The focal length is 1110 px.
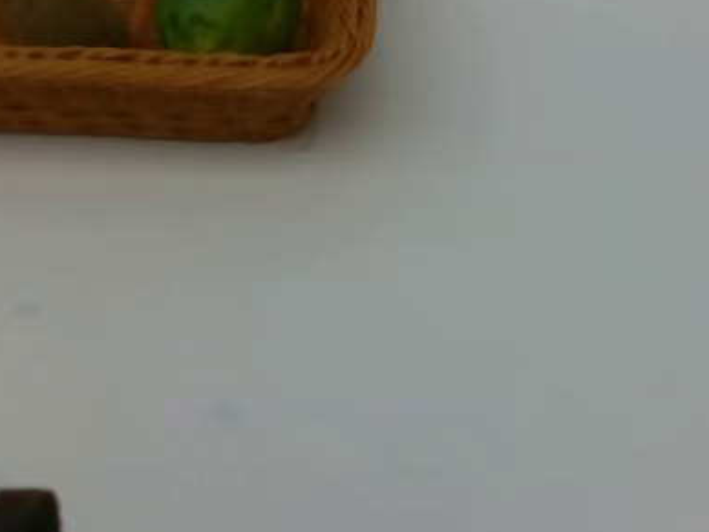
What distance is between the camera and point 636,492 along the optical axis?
1.382 ft

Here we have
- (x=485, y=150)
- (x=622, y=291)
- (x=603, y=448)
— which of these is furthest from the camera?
(x=485, y=150)

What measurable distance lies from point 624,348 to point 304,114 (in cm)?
18.5

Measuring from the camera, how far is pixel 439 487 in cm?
42.2

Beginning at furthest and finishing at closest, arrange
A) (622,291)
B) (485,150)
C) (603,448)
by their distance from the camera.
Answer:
1. (485,150)
2. (622,291)
3. (603,448)

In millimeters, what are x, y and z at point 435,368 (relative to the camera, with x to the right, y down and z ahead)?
(34, 42, 459)

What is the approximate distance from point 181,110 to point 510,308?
177 millimetres

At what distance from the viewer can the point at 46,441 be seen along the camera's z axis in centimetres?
43.3

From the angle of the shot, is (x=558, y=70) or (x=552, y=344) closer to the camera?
(x=552, y=344)

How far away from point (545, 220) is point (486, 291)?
2.12 inches

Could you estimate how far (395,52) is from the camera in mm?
597

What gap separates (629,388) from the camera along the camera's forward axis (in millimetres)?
453

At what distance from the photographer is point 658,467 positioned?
0.429m

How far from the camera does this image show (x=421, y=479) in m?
0.423

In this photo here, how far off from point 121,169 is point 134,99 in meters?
0.039

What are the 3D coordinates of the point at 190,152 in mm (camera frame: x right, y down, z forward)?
(-79, -55, 542)

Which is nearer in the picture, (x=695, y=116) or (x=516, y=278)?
(x=516, y=278)

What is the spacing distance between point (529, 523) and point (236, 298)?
0.516 feet

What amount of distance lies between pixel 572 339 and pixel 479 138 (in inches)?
5.13

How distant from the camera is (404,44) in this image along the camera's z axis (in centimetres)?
60.2

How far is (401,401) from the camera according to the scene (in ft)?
1.468

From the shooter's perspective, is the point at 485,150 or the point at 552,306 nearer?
the point at 552,306

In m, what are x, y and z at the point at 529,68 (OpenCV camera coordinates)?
(0.093, -0.106, 0.590)
